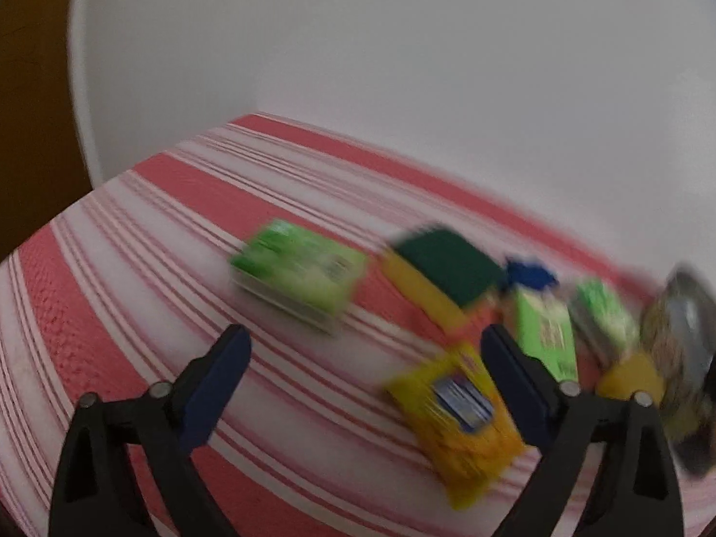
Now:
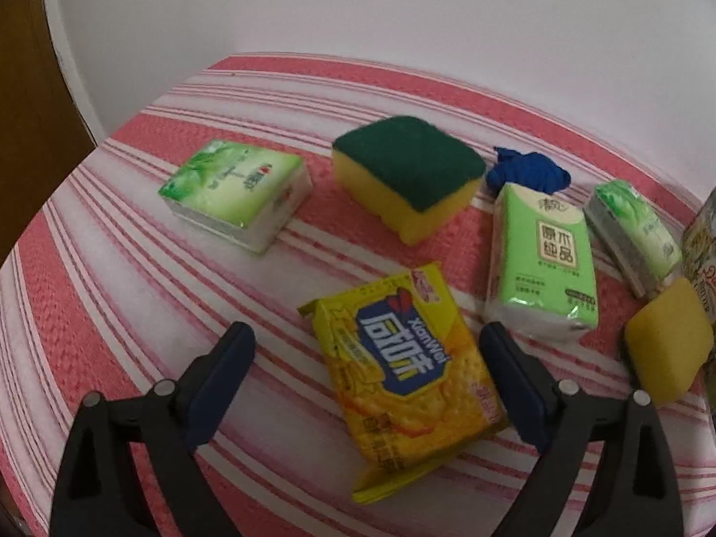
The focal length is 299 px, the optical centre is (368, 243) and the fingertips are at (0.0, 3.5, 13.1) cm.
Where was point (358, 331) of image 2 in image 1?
[435, 397]
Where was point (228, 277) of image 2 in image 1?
[303, 351]
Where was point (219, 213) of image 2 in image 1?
[304, 297]
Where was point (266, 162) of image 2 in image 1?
[338, 255]
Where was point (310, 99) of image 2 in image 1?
[347, 188]
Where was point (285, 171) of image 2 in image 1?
[356, 266]
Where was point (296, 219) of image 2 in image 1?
[355, 305]
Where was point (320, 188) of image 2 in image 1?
[371, 279]
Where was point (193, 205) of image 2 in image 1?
[276, 285]
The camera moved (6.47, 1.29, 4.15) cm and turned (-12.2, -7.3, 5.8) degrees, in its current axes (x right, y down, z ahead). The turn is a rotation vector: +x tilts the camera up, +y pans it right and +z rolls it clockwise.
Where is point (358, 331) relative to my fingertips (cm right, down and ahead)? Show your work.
In image 1: (435, 397)
Lens distortion: too large to triangulate
Depth by eye: about 11.2 cm
Right of the camera = (x - centre x) * depth / focal length = (358 - 368) * 11.2 / 299 = -0.4 cm
Down from the camera = (y - centre y) * depth / focal length = (331 - 243) * 11.2 / 299 = 3.3 cm
Offset = (right, down, depth) - fingertips = (-0.4, 3.3, 11.2) - (0.0, 3.5, 13.1) = (-0.4, -0.2, -1.9) cm
Would closing now pinch that exact spot? yes
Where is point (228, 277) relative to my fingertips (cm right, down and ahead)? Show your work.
In image 1: (303, 351)
Lens distortion: small
Without the rotation = (303, 351) rotated by (12.2, 7.3, -5.8) degrees = (352, 286)
Parallax in x = 352 - 228 = 124 px
Pixels from centre = 352 - 368 = -16 px
Depth = (focal length * move right - pixels from centre * move ahead) / parallax = (299 * 6.47 - (-16) * 4.15) / 124 = (1934.53 - (-66.4)) / 124 = 2000.93 / 124 = 16.1 cm
Right of the camera: about -8.3 cm
Down from the camera: about 2.0 cm
Offset = (right, down, depth) - fingertips = (-8.3, 2.0, 16.1) - (0.0, 3.5, 13.1) = (-8.3, -1.5, 3.0) cm
Would closing now pinch that exact spot? no
